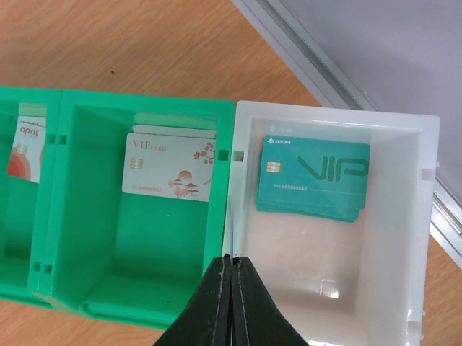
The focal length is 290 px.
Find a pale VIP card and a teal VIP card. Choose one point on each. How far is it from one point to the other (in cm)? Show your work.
Pale VIP card: at (164, 166), depth ≈ 24.9 cm
Teal VIP card: at (304, 171), depth ≈ 23.2 cm
Offset across the image ≈ 11.8 cm
Depth offset = 24.9 - 23.2 = 1.7 cm
Straight-line distance = √(offset across the image² + depth offset²) = √(11.8² + 1.7²) = 11.9 cm
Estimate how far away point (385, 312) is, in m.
0.182
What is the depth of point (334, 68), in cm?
28.4
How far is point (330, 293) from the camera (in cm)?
24.2
